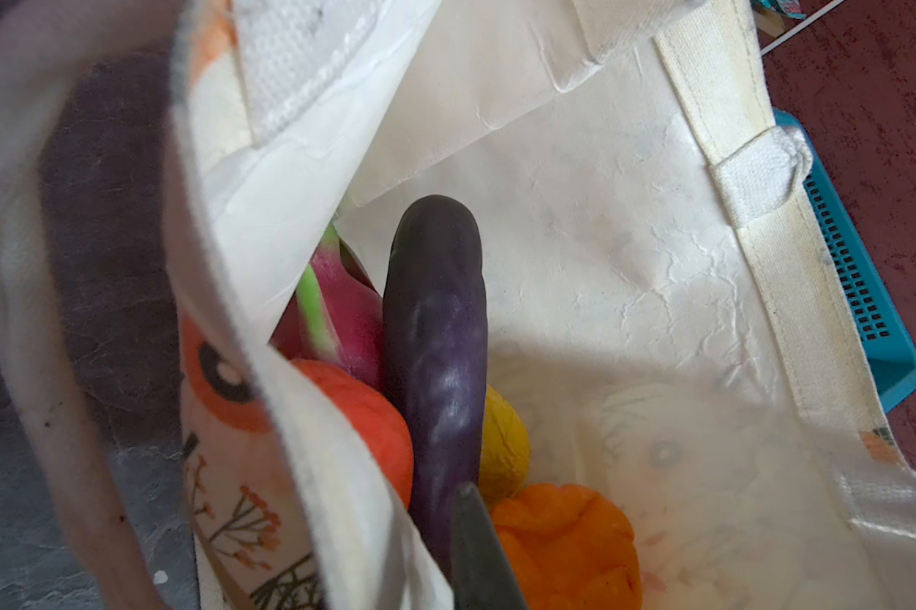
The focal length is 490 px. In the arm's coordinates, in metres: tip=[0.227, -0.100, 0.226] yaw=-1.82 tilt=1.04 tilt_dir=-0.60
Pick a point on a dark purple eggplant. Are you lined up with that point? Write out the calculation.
Dark purple eggplant: at (434, 292)
Spot straight below the gripper: (202, 511)
Gap right in the image ≈ 0.058 m
Gap up in the image ≈ 0.081 m
Image right, in the arm's axes = (cos(yaw), sin(yaw)) = (cos(-1.82), sin(-1.82)) = (-0.247, -0.969)
Image up, in the arm's axes = (-sin(yaw), cos(yaw)) = (0.969, -0.247)
Move = gap right · image right + gap up · image up = 0.058 · (-0.247, -0.969) + 0.081 · (0.969, -0.247) = (0.064, -0.076) m
Target = tip + move = (0.227, -0.100) + (0.064, -0.076) = (0.291, -0.176) m
Distance to move = √(0.064² + (-0.076)²) = 0.099 m
Lined up (within 0.02 m)? 0.099 ≥ 0.02, so no
